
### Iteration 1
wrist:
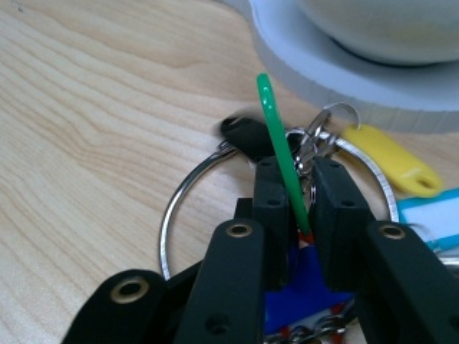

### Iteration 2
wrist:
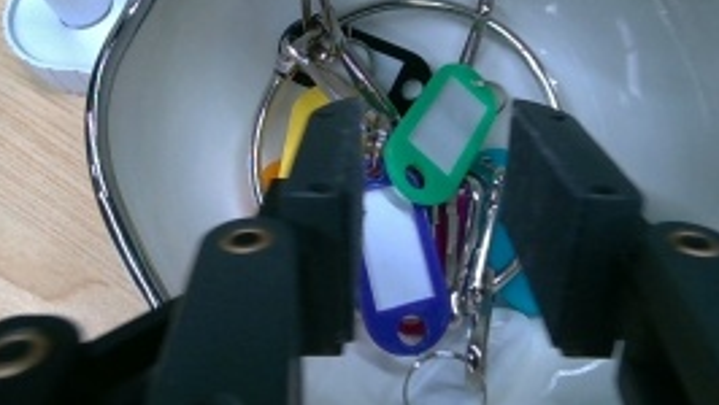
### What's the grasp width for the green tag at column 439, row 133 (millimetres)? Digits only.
22

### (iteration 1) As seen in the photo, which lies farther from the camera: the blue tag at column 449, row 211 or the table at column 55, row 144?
table

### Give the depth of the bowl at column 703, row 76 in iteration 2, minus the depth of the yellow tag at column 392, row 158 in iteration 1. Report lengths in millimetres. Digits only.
-34

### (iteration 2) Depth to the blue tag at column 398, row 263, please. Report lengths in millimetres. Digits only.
140

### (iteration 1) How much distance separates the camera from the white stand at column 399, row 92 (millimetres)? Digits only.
142

